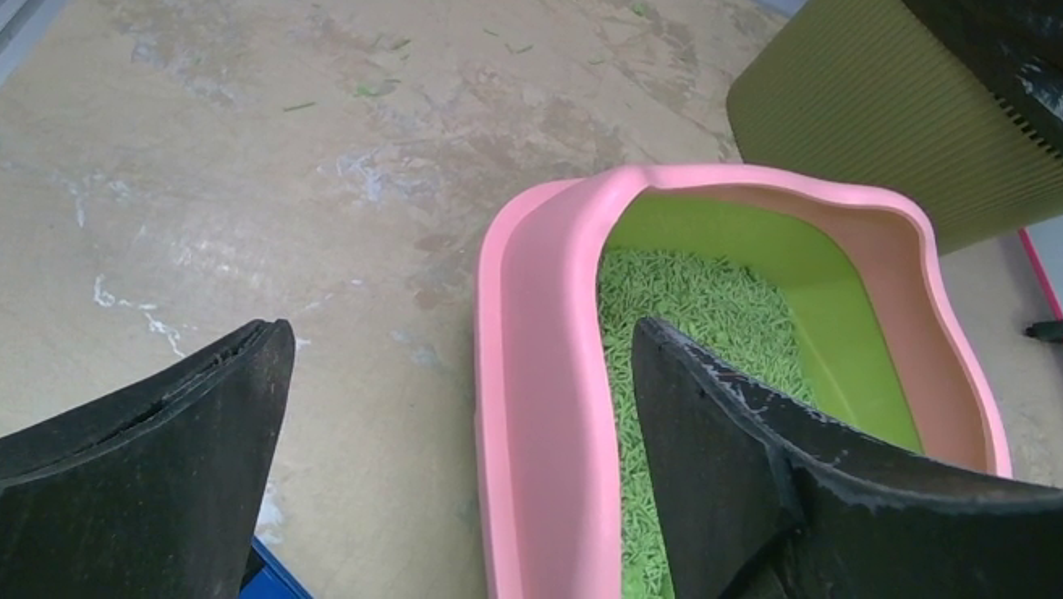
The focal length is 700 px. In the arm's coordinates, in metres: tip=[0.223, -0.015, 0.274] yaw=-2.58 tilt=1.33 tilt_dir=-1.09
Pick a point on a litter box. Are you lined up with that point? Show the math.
Litter box: pixel (830, 238)
Going straight down, the gripper lands at: (320, 482)
Gap right in the picture: about 0.288 m
Gap up in the picture: about 0.144 m
Picture right, in the arm's axes = (cos(yaw), sin(yaw)) = (cos(-2.58), sin(-2.58)) = (-0.846, -0.533)
Picture up, in the arm's axes = (-sin(yaw), cos(yaw)) = (0.533, -0.846)
Move = gap right * picture right + gap up * picture up = 0.288 * (-0.846, -0.533) + 0.144 * (0.533, -0.846) = (-0.167, -0.275) m
Goal = tip + move = (0.223, -0.015) + (-0.167, -0.275) = (0.056, -0.290) m
Distance to move = sqrt((-0.167)^2 + (-0.275)^2) = 0.322 m
Lined up (within 0.02 m)? 0.322 >= 0.02, so no
